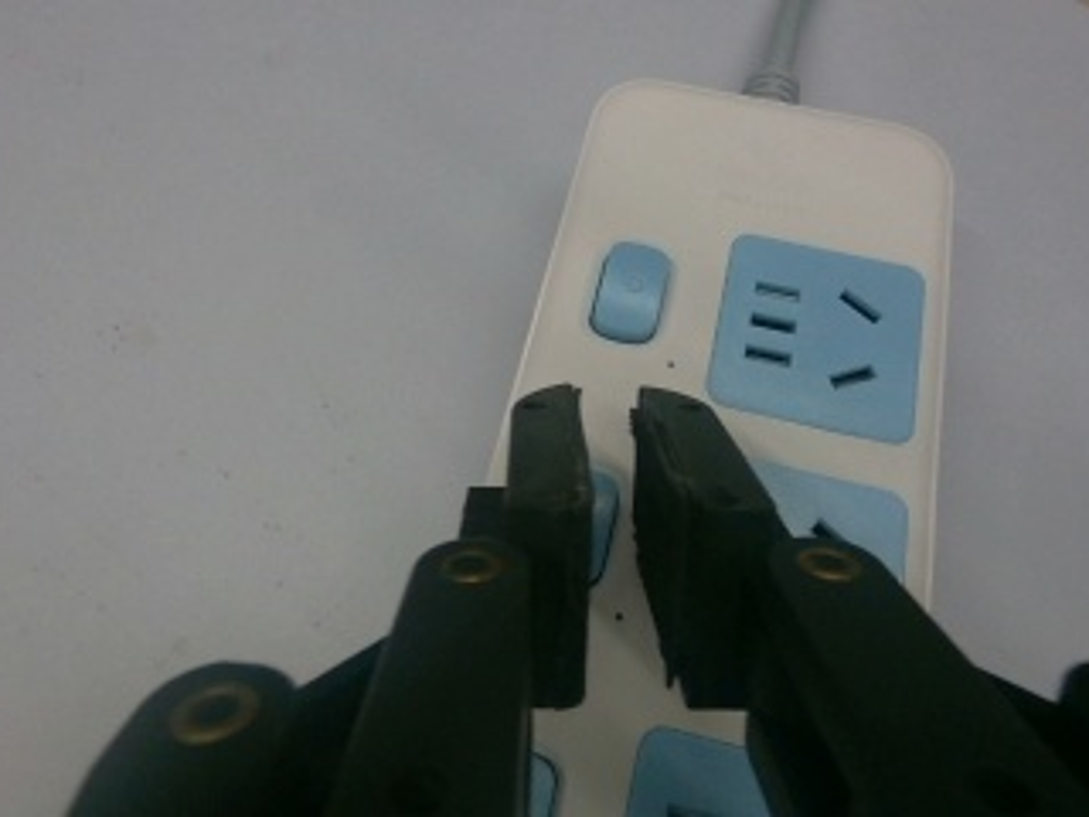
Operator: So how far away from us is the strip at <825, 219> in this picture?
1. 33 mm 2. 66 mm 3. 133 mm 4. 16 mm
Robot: 3
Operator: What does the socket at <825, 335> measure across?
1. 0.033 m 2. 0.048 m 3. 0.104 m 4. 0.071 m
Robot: 1
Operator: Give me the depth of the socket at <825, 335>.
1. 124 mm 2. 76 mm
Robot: 1
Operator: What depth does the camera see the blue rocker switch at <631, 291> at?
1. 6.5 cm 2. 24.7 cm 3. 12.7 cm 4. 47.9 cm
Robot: 3
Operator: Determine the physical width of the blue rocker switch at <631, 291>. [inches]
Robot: 0.4 in
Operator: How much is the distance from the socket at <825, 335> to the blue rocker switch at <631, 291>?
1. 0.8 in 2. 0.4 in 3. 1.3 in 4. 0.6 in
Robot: 3
